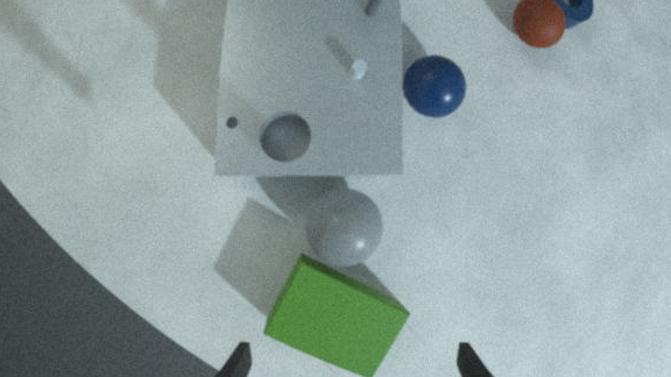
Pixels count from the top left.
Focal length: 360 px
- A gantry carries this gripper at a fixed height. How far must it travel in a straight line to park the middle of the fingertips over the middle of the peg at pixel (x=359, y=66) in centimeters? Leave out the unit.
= 12.0
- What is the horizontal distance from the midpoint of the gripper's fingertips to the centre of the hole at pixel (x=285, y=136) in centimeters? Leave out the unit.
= 9.0
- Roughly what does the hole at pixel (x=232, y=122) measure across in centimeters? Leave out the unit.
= 0.6
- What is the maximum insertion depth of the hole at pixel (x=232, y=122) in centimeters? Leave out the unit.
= 0.6
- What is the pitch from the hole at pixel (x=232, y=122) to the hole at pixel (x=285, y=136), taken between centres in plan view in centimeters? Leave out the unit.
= 2.7
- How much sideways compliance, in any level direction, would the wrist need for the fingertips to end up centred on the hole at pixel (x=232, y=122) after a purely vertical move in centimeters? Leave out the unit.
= 10.7
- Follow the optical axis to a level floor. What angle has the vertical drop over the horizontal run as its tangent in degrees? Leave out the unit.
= 84
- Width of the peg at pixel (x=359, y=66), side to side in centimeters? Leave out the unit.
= 0.7
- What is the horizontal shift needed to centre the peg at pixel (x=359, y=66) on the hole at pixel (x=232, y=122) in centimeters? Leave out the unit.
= 6.6
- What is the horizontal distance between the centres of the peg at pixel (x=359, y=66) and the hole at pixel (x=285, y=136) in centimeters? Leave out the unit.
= 4.8
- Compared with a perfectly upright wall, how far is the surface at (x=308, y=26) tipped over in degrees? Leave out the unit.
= 90
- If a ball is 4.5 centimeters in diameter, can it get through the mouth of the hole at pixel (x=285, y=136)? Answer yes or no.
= no
